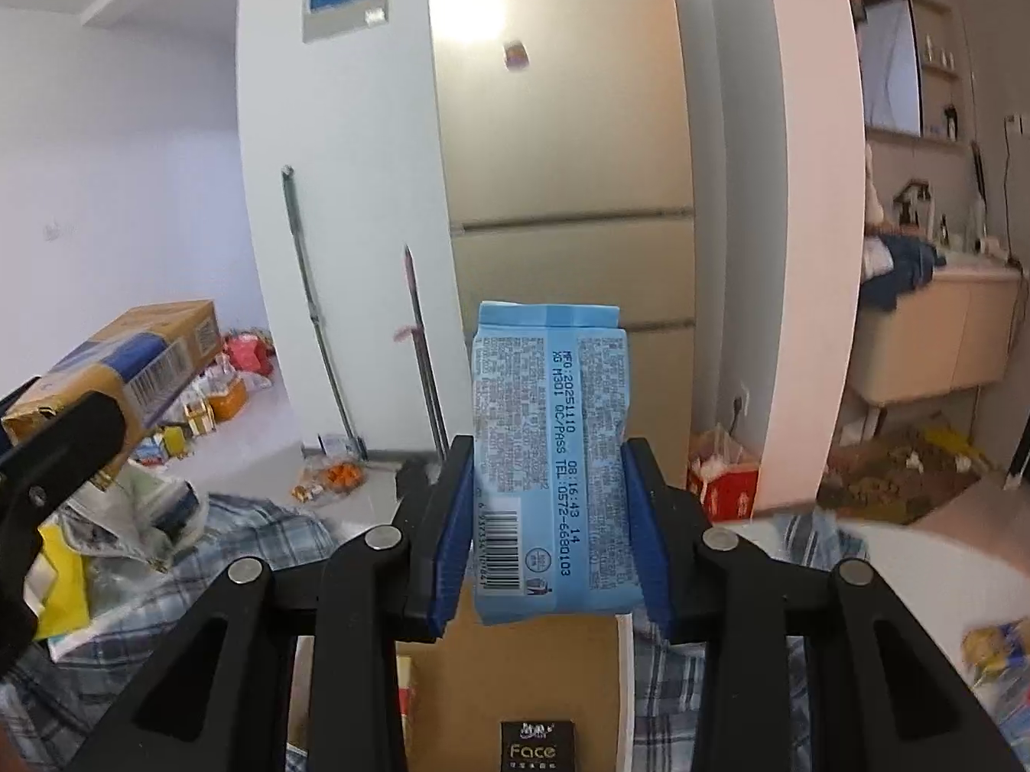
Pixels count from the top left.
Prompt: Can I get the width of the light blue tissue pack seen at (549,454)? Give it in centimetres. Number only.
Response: 3.5

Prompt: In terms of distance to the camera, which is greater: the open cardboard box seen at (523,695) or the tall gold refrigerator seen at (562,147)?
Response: tall gold refrigerator

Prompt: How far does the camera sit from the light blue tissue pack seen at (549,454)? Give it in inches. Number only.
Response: 4.2

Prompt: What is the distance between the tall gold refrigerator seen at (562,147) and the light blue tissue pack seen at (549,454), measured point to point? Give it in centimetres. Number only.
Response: 89.2

